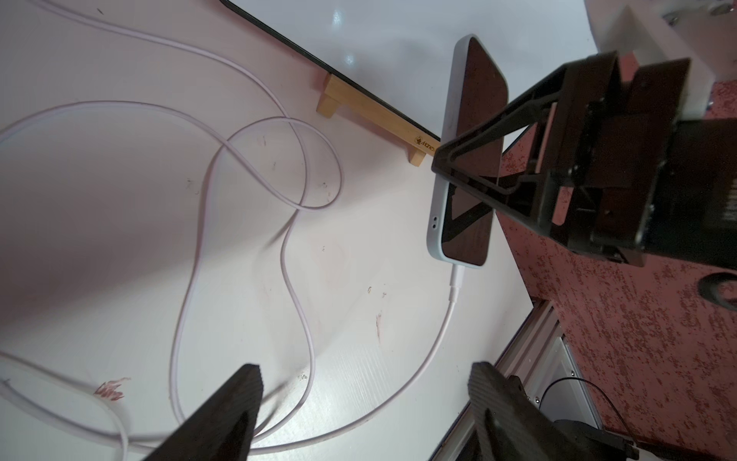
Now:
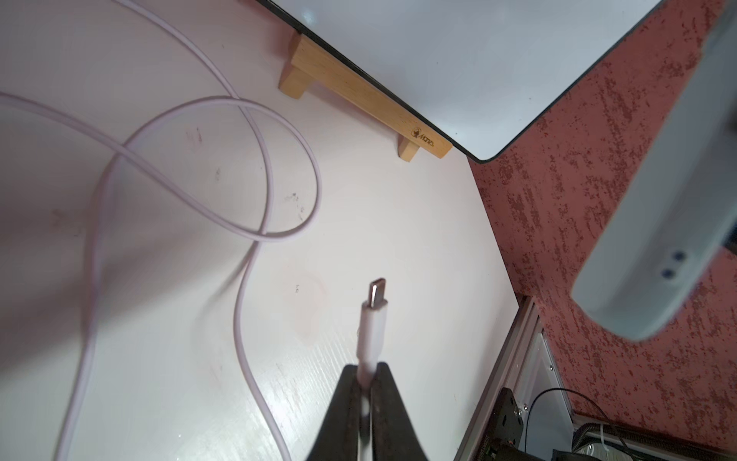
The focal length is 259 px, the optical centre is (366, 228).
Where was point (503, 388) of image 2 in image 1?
[512, 376]
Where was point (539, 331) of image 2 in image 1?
[559, 335]
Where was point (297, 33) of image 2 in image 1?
[329, 74]
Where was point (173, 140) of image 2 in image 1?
[249, 143]
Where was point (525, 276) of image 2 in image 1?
[542, 280]
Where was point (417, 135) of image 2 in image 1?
[419, 142]
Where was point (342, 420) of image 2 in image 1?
on the gripper
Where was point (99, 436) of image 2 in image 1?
[201, 311]
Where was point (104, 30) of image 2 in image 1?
[216, 80]
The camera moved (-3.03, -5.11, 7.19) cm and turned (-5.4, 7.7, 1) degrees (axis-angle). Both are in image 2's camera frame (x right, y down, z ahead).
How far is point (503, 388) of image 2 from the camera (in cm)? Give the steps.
In image 1: (512, 376)
Lens distortion: small, but non-square pixels can throw off triangulation
Estimated depth ≈ 39.3 cm
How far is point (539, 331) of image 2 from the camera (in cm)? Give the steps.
In image 1: (559, 335)
Lens distortion: small
Without the rotation = (559, 335) rotated by (5.4, -7.7, -1) degrees = (506, 297)
Parallax in y = 297 - 331 = -34 px
Pixels from centre = 297 - 228 = 69 px
Depth = (focal length × move down - pixels from centre × move ahead) / parallax = (259 × (-5.11) - 69 × 7.19) / (-34) = (-1323.49 - 496.11) / (-34) = -1819.6 / (-34) = 53.5 cm
